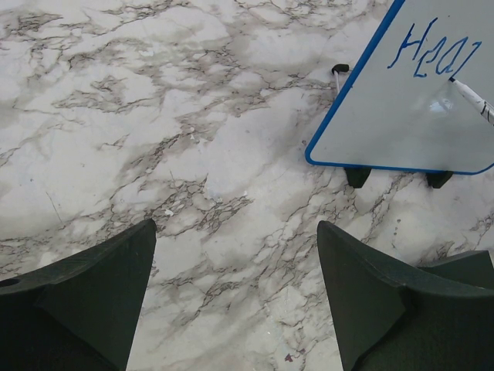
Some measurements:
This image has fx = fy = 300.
Fingertips to the white marker at pixel [482, 106]: how far?
Answer:
26.3 cm
Estimate the left/right move needed to align the gripper with the whiteboard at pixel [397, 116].
Answer:
15.9 cm right
How far must I push the gripper forward so the fingertips line up with the whiteboard?
Answer:
17.5 cm
